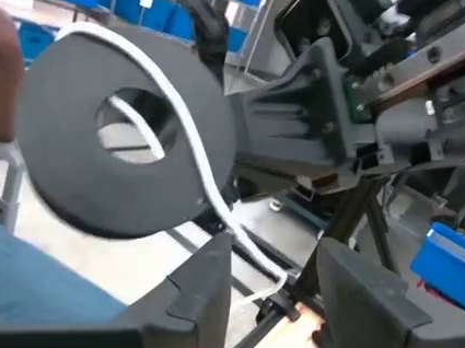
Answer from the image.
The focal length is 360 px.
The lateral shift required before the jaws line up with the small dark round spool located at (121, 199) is 4.7 centimetres left.
